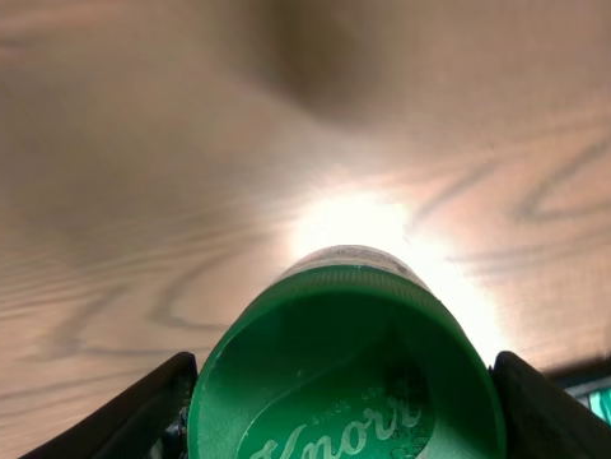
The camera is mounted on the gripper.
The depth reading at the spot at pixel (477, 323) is 342 mm.
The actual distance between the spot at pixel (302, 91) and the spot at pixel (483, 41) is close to 127 mm.
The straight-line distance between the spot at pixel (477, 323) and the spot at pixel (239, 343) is 309 mm.
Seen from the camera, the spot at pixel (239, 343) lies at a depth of 83 mm.
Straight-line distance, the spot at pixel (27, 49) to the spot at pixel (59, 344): 240 mm.
